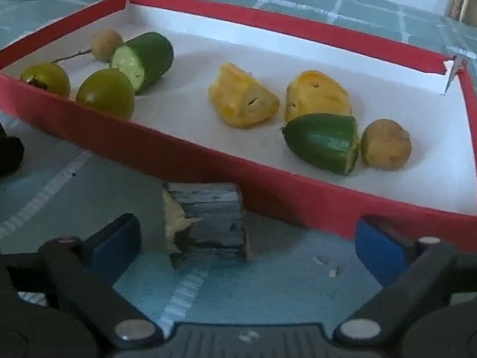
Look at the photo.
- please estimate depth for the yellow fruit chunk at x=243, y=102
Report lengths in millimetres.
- 224 millimetres from the camera.
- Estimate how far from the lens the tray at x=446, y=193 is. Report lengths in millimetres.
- Somewhere near 198 millimetres.
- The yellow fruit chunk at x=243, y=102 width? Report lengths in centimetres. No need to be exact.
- Approximately 4 centimetres.
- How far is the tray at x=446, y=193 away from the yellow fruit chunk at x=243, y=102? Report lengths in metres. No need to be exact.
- roughly 0.13 metres
